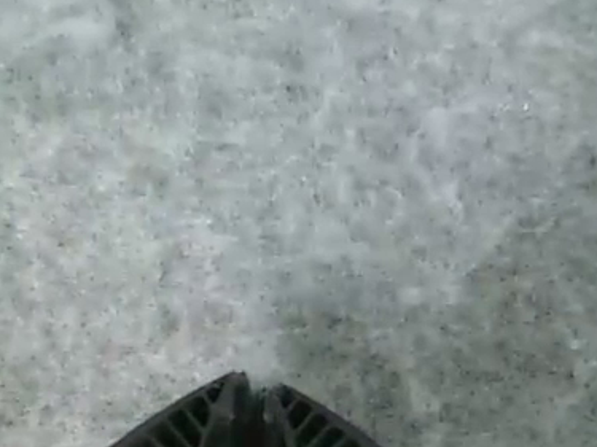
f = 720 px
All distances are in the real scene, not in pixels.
Input: Quick check: how far is point (425, 392) from point (61, 444)? Tell me briefly.
Output: approx 0.071m
Input: Quick check: how far is point (32, 169) from point (124, 118)? Tell me briefly.
Output: approx 0.021m
Input: Quick check: how far is point (24, 443) from point (365, 3)? Tell me briefly.
Output: approx 0.110m
Input: Let me know whether point (365, 3) is farther from the camera than 0.079m.
Output: yes
Input: Checking: how far is point (32, 169) from my camera right now? Tell me briefly.
Output: Close to 0.147m.
Input: Estimate the distance between the camera and point (425, 392). Answer in a sentence.
Output: That's 0.135m.
Input: What's the z-distance of point (139, 361) from the camera? Tell me briefly.
Output: Approximately 0.140m.
Input: does point (124, 118) exceed 0.08m in distance from the camera
Output: yes
